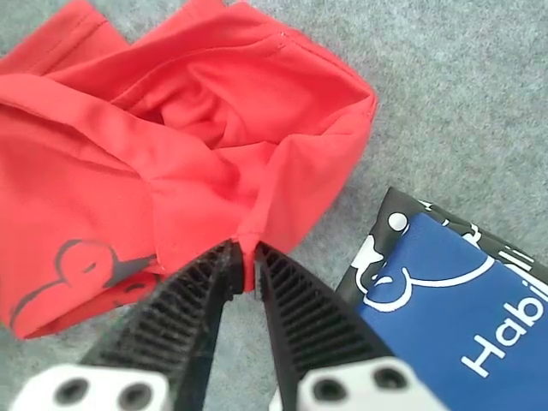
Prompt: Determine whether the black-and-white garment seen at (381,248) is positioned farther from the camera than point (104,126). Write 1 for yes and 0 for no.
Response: 1

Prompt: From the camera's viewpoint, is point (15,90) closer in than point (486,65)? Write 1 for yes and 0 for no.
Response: 1

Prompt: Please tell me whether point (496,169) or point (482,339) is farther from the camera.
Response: point (496,169)

